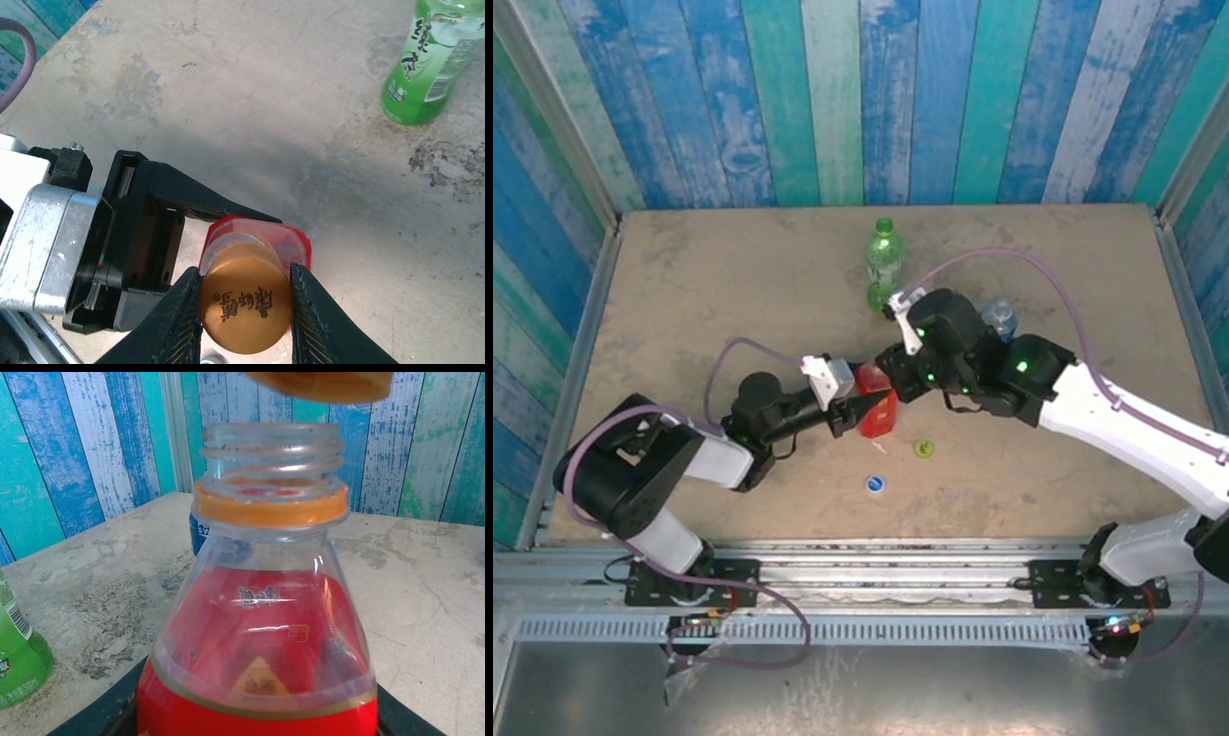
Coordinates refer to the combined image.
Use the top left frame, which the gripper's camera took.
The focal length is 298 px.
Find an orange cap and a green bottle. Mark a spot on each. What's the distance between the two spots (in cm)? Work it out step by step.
Orange cap: pixel (246, 306), depth ≈ 8.6 cm
Green bottle: pixel (435, 60), depth ≈ 25.0 cm
Difference across the image ≈ 21.4 cm
Depth difference = 25.0 − 8.6 = 16.4 cm
Distance = √(difference across the image² + depth difference²) = √(21.4² + 16.4²) = 27.0 cm
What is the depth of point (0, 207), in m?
0.10
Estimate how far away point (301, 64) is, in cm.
40.0
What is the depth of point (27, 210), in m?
0.10
